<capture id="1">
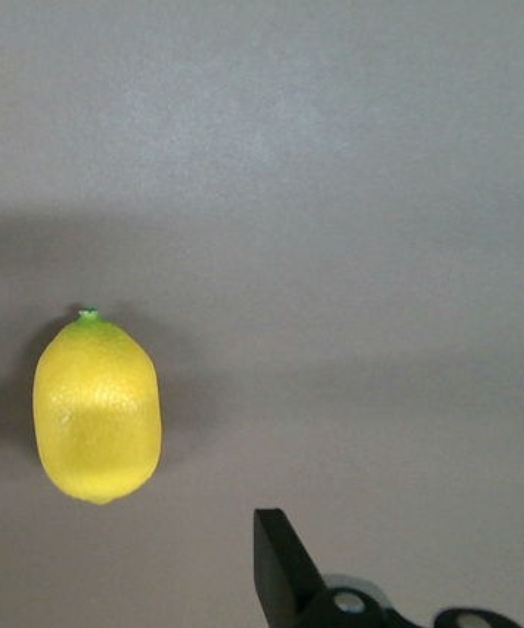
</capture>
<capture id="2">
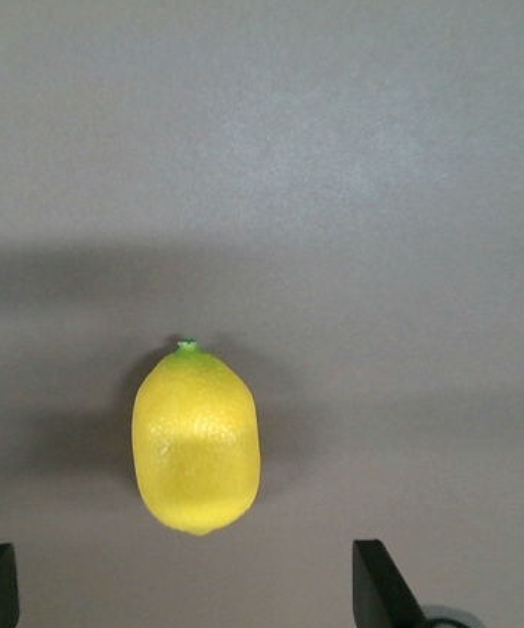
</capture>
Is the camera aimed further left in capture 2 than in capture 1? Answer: yes
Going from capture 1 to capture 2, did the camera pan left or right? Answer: left
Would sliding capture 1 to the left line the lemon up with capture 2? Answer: no
